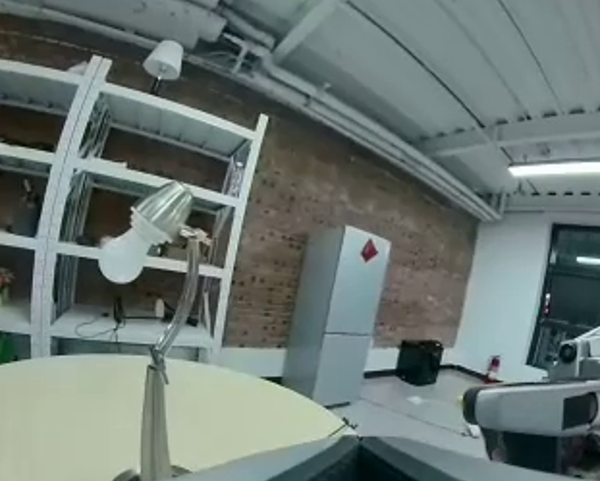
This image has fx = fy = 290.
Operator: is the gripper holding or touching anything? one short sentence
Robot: No, it doesn't appear to be holding or touching anything.
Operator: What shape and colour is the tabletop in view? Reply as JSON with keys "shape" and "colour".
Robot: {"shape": "round", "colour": "pale yellow"}
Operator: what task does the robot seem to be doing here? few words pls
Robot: Unclear, possibly working with the desk lamp
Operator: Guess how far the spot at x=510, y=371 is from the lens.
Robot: 3.15 meters
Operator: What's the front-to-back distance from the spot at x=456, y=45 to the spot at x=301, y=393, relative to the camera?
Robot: 0.44 meters
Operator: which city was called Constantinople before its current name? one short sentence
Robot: Istanbul was formerly called Constantinople.
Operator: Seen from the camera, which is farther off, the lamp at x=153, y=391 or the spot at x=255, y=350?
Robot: the spot at x=255, y=350
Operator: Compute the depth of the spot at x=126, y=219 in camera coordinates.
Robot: 1.94 meters
